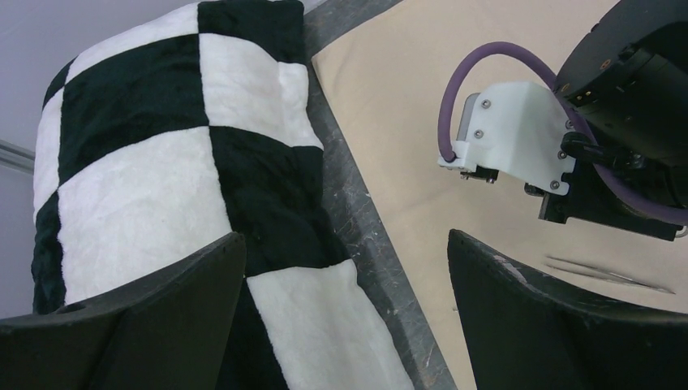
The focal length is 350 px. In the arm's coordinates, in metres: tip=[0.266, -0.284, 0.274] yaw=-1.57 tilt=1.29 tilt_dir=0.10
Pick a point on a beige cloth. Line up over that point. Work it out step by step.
Beige cloth: at (385, 68)
Spot straight below the gripper: (425, 299)
Gap right in the picture: about -0.025 m
Gap up in the picture: about 0.308 m
Picture right, in the arm's axes = (cos(yaw), sin(yaw)) = (cos(-1.57), sin(-1.57)) = (0.001, -1.000)
Picture up, in the arm's axes = (-sin(yaw), cos(yaw)) = (1.000, 0.001)
Move = gap right * picture right + gap up * picture up = -0.025 * (0.001, -1.000) + 0.308 * (1.000, 0.001) = (0.308, 0.025) m
Goal = tip + move = (0.266, -0.284) + (0.308, 0.025) = (0.574, -0.259) m
Length of the move = sqrt(0.308^2 + 0.025^2) = 0.309 m
Already lined up (within 0.02 m)? 0.309 >= 0.02, so no
